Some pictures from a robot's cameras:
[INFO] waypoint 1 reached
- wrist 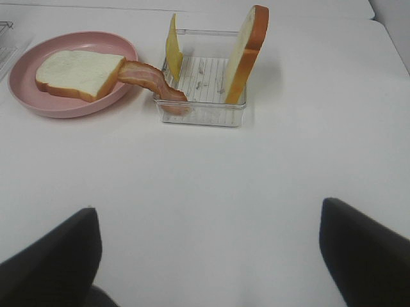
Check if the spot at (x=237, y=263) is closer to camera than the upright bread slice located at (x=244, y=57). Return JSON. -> {"result": true}
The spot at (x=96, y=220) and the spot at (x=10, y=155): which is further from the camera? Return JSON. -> {"result": "spot at (x=10, y=155)"}
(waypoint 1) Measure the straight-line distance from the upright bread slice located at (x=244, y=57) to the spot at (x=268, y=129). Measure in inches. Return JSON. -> {"result_in": 4.3}
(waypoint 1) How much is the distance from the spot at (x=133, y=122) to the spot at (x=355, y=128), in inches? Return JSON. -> {"result_in": 12.6}
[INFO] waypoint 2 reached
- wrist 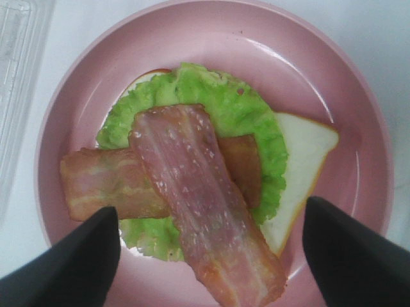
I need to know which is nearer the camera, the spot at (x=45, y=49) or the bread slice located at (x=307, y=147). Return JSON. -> {"result": "bread slice located at (x=307, y=147)"}
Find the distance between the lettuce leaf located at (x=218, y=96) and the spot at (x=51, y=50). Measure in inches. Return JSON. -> {"result_in": 5.4}
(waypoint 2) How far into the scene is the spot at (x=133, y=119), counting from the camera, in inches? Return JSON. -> {"result_in": 7.7}
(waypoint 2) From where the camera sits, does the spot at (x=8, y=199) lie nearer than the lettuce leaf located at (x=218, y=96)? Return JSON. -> {"result": false}
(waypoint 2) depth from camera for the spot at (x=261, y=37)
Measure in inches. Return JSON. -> {"result_in": 7.7}
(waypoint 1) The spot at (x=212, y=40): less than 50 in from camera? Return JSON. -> {"result": true}
